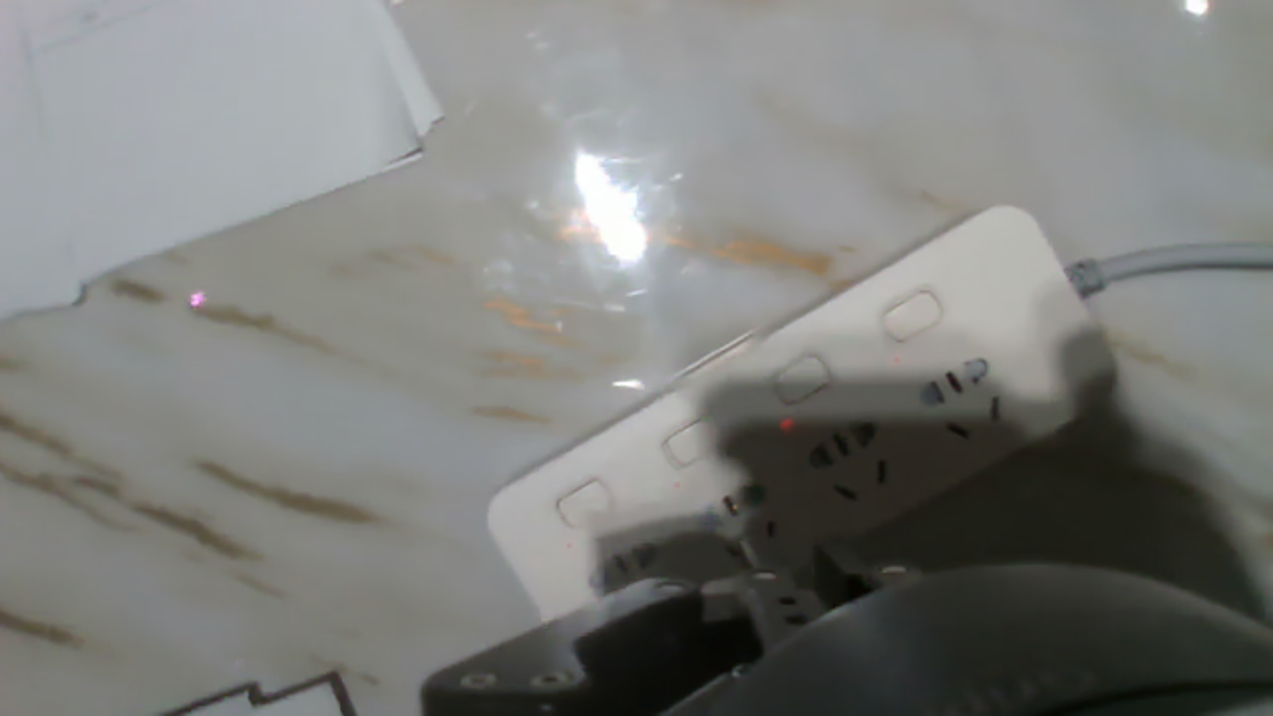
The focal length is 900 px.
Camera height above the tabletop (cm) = 32
